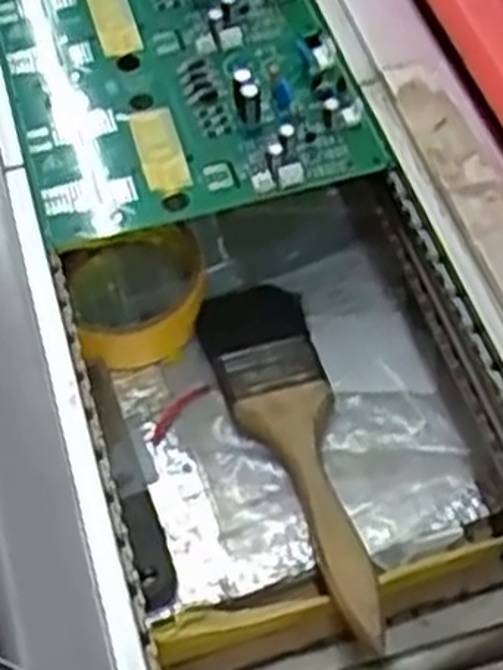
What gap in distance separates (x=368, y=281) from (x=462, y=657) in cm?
20.2

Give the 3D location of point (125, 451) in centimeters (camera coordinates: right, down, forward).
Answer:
(-5.9, 5.5, 49.7)

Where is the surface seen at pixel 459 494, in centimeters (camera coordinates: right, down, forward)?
(9.4, 7.2, 48.6)

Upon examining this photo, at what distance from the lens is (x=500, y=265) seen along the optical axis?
0.448m

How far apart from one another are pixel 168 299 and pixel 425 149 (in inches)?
5.84

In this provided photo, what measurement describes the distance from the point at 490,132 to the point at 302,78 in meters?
0.095

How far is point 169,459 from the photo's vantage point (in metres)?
0.502

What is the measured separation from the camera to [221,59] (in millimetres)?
532

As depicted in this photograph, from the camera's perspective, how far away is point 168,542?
0.474m

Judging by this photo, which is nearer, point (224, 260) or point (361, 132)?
point (361, 132)

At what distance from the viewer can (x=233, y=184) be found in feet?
1.603

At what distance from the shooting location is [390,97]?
50.8 centimetres

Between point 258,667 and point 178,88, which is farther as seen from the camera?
point 178,88

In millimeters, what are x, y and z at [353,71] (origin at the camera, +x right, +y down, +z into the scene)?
(48, -126, 518)

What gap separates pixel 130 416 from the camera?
51.4cm

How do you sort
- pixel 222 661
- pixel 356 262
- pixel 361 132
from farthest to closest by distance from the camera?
pixel 356 262
pixel 361 132
pixel 222 661

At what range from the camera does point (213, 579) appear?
0.466 meters

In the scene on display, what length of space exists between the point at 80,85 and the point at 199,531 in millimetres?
224

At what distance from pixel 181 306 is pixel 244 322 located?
0.032 meters

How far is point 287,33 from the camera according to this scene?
0.546 m

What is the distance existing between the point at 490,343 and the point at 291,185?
11.8 centimetres

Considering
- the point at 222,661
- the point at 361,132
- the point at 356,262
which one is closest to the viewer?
the point at 222,661

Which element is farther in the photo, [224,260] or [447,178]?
[224,260]
